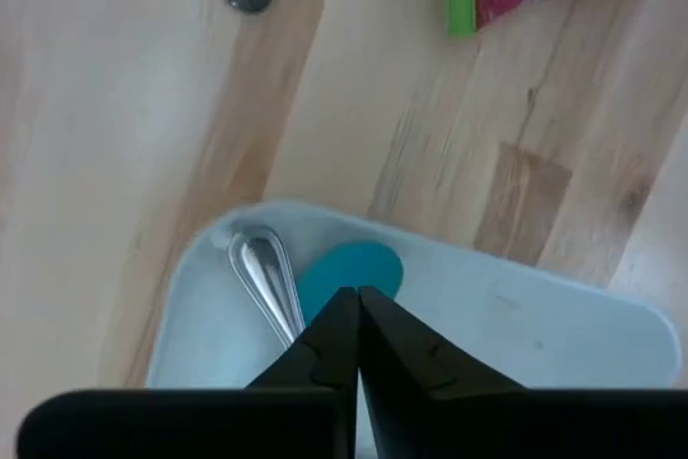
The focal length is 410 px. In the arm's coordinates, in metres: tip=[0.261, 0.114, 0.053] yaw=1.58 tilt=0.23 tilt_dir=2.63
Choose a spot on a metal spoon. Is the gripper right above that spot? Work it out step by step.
Metal spoon: pixel (270, 277)
Where the gripper would land: (330, 255)
Gap right in the image ≈ -0.025 m
Gap up in the image ≈ -0.008 m
Image right, in the arm's axes = (cos(yaw), sin(yaw)) = (cos(1.58), sin(1.58)) = (-0.009, 1.000)
Image up, in the arm's axes = (-sin(yaw), cos(yaw)) = (-1.000, -0.009)
Move = gap right * image right + gap up * image up = -0.025 * (-0.009, 1.000) + (-0.008) * (-1.000, -0.009) = (0.008, -0.025) m
Target = tip + move = (0.261, 0.114) + (0.008, -0.025) = (0.269, 0.089) m
Distance to move = sqrt(0.008^2 + (-0.025)^2) = 0.026 m
Lined up (within 0.02 m)? 0.026 >= 0.02, so no
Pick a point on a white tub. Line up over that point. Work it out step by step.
White tub: pixel (576, 333)
Where the gripper would land: (330, 255)
Gap right in the image ≈ 0.127 m
Gap up in the image ≈ -0.046 m
Image right, in the arm's axes = (cos(yaw), sin(yaw)) = (cos(1.58), sin(1.58)) = (-0.009, 1.000)
Image up, in the arm's axes = (-sin(yaw), cos(yaw)) = (-1.000, -0.009)
Move = gap right * image right + gap up * image up = 0.127 * (-0.009, 1.000) + (-0.046) * (-1.000, -0.009) = (0.045, 0.127) m
Target = tip + move = (0.261, 0.114) + (0.045, 0.127) = (0.306, 0.241) m
Distance to move = sqrt(0.045^2 + 0.127^2) = 0.135 m
Lined up before the move (within 0.02 m)? 0.135 >= 0.02, so no
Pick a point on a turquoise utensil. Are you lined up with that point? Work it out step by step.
Turquoise utensil: pixel (351, 276)
Where the gripper would land: (330, 255)
Gap right in the image ≈ 0.009 m
Gap up in the image ≈ -0.010 m
Image right, in the arm's axes = (cos(yaw), sin(yaw)) = (cos(1.58), sin(1.58)) = (-0.009, 1.000)
Image up, in the arm's axes = (-sin(yaw), cos(yaw)) = (-1.000, -0.009)
Move = gap right * image right + gap up * image up = 0.009 * (-0.009, 1.000) + (-0.010) * (-1.000, -0.009) = (0.010, 0.009) m
Target = tip + move = (0.261, 0.114) + (0.010, 0.009) = (0.271, 0.123) m
Distance to move = sqrt(0.010^2 + 0.009^2) = 0.013 m
Lined up (within 0.02 m)? 0.013 < 0.02, so yes
